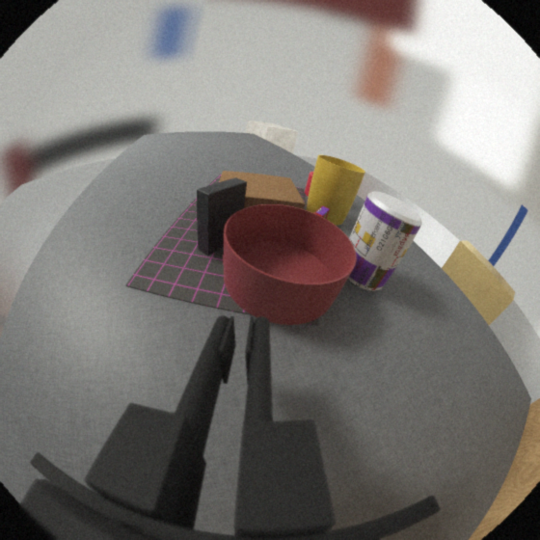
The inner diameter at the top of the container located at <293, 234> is 13 cm.
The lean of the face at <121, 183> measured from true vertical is 90 deg.
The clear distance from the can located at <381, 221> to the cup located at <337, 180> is 8 cm.
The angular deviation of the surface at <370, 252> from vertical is 0 deg.
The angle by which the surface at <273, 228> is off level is 89 deg.
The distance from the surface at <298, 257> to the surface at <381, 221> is 12 cm.
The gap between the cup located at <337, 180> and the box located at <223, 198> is 15 cm.
